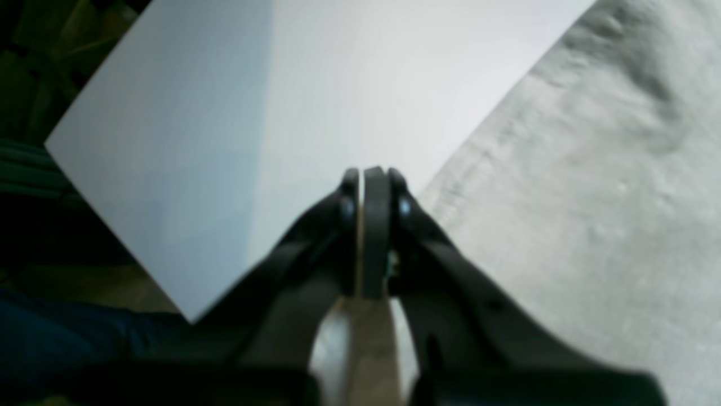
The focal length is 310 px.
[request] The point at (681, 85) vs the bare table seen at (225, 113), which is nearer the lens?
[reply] The nearer one is the point at (681, 85).
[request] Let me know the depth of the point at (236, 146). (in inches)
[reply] Estimated at 5.9 in.
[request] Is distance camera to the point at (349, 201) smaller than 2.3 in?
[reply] No.
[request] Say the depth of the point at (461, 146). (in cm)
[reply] I'd estimate 12.5 cm.
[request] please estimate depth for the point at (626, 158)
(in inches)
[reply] About 4.4 in from the camera.
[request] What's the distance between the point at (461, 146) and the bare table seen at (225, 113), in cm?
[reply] Best guess: 11.6 cm.
